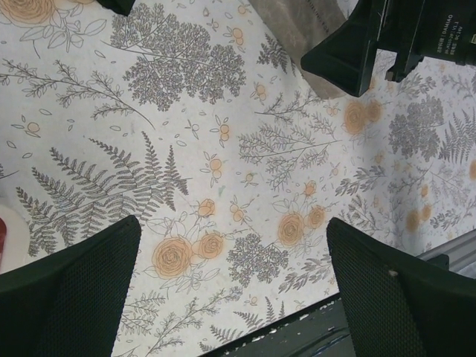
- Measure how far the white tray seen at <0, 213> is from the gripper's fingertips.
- 12.1 cm
